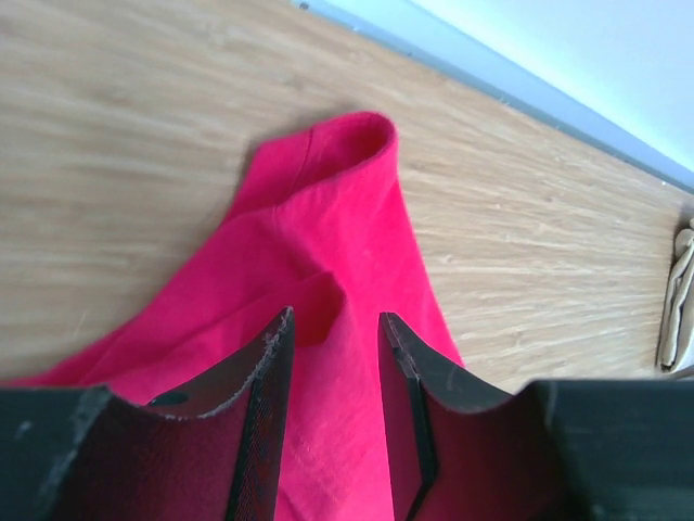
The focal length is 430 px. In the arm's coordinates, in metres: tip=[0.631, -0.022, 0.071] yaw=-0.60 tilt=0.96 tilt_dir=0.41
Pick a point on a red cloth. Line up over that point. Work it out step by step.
Red cloth: pixel (315, 238)
Spot straight below the gripper: (287, 299)
Error right in the picture ≈ 0.013 m
Error up in the picture ≈ 0.025 m
Picture right, in the arm's axes = (cos(yaw), sin(yaw)) = (cos(-0.60), sin(-0.60)) = (0.825, -0.565)
Picture up, in the arm's axes = (-sin(yaw), cos(yaw)) = (0.565, 0.825)
Move = error right · picture right + error up · picture up = 0.013 · (0.825, -0.565) + 0.025 · (0.565, 0.825) = (0.025, 0.013) m
Goal = tip + move = (0.631, -0.022) + (0.025, 0.013) = (0.656, -0.009) m
Length of the move = √(0.025² + 0.013²) = 0.028 m
Already lined up (within 0.02 m)? 0.028 ≥ 0.02, so no
